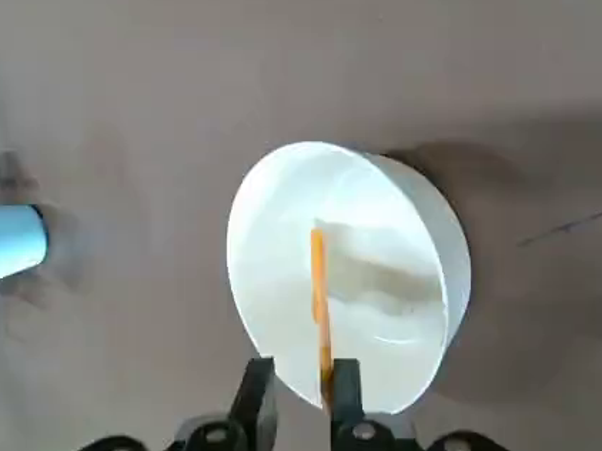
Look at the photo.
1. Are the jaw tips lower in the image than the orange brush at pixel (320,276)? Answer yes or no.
yes
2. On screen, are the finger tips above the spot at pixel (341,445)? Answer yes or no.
yes
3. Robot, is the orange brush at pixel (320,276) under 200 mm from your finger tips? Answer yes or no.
yes
